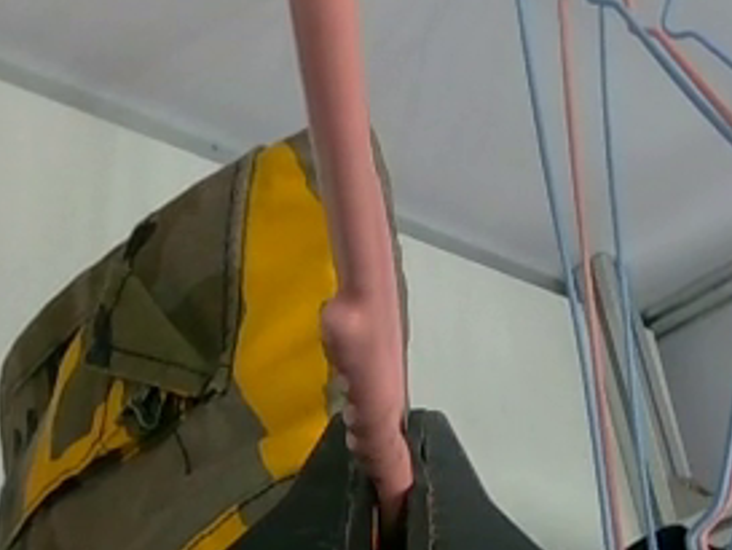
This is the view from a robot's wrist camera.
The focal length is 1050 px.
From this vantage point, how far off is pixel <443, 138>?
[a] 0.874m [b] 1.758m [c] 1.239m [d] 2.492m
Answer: [a] 0.874m
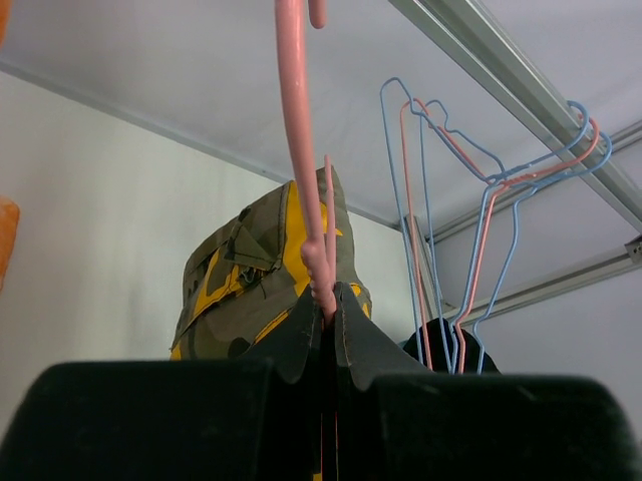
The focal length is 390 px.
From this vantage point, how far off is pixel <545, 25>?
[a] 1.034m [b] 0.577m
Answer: [b] 0.577m
